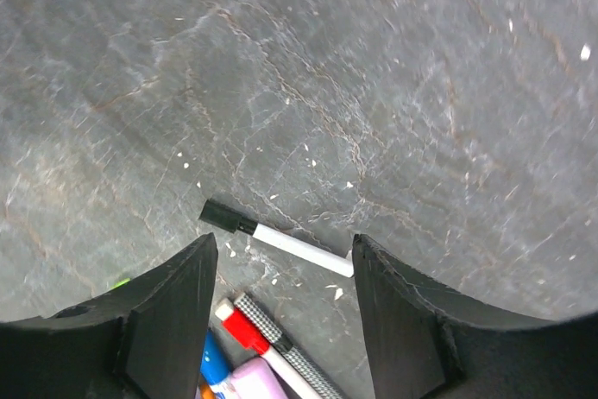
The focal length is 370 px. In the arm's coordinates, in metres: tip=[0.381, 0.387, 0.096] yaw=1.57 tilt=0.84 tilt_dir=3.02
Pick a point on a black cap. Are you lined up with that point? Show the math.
Black cap: at (224, 218)
Going straight down, the gripper lands at: (268, 219)
Error right in the image ≈ -0.026 m
Error up in the image ≈ 0.002 m
Image right, in the arm's axes = (cos(yaw), sin(yaw)) = (cos(1.57), sin(1.57)) = (0.001, 1.000)
Image up, in the arm's axes = (-sin(yaw), cos(yaw)) = (-1.000, 0.001)
Move = error right × image right + error up × image up = -0.026 × (0.001, 1.000) + 0.002 × (-1.000, 0.001) = (-0.002, -0.026) m
Goal = tip + move = (0.381, 0.387) + (-0.002, -0.026) = (0.379, 0.361) m
Length of the move = √((-0.002)² + (-0.026)²) = 0.026 m
Lined up (within 0.02 m)? 0.026 ≥ 0.02, so no
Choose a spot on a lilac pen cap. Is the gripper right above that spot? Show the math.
Lilac pen cap: at (258, 388)
Going straight down, the gripper lands at: (268, 219)
Error right in the image ≈ -0.007 m
Error up in the image ≈ -0.100 m
Image right, in the arm's axes = (cos(yaw), sin(yaw)) = (cos(1.57), sin(1.57)) = (0.001, 1.000)
Image up, in the arm's axes = (-sin(yaw), cos(yaw)) = (-1.000, 0.001)
Move = error right × image right + error up × image up = -0.007 × (0.001, 1.000) + (-0.100) × (-1.000, 0.001) = (0.100, -0.007) m
Goal = tip + move = (0.381, 0.387) + (0.100, -0.007) = (0.481, 0.380) m
Length of the move = √(0.100² + (-0.007)²) = 0.100 m
Lined up (within 0.02 m)? 0.100 ≥ 0.02, so no
